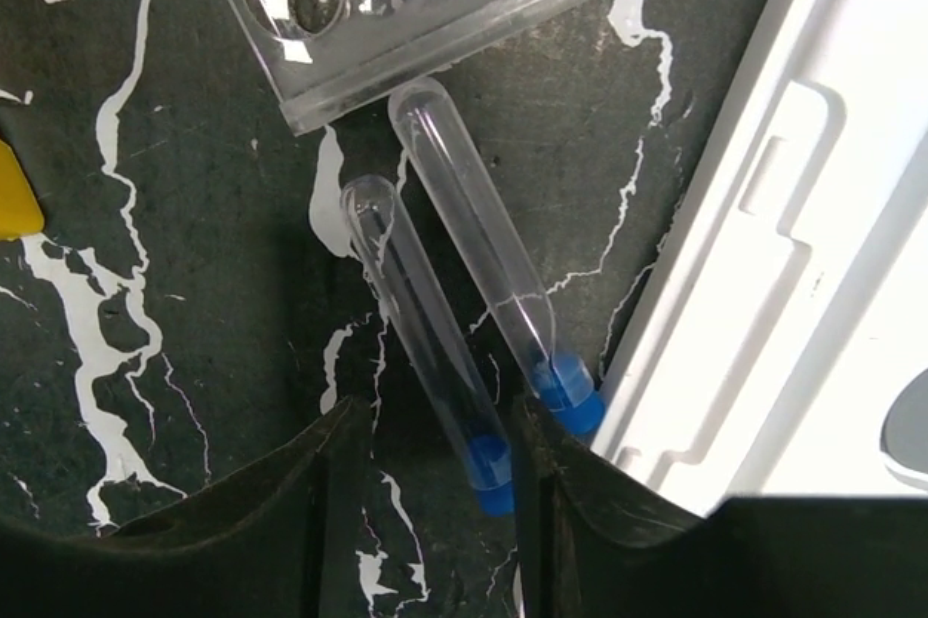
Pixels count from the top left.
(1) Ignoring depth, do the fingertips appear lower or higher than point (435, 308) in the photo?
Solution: lower
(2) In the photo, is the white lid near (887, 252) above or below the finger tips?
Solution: above
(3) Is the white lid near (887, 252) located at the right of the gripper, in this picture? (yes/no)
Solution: yes
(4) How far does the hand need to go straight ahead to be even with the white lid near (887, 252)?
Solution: 16 millimeters
